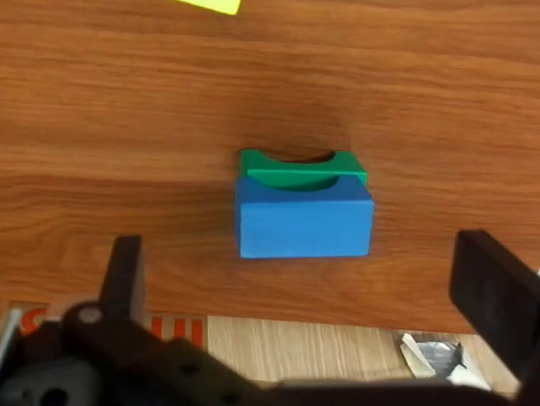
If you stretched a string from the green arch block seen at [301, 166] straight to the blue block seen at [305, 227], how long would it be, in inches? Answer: 1.5in.
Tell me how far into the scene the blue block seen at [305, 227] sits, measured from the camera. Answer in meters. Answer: 0.280m.
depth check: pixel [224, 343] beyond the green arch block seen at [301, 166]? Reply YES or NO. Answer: YES.
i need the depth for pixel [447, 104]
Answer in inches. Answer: 12.8in.
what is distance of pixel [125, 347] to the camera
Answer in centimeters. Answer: 10.0cm.
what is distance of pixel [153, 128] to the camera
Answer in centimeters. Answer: 30.8cm.
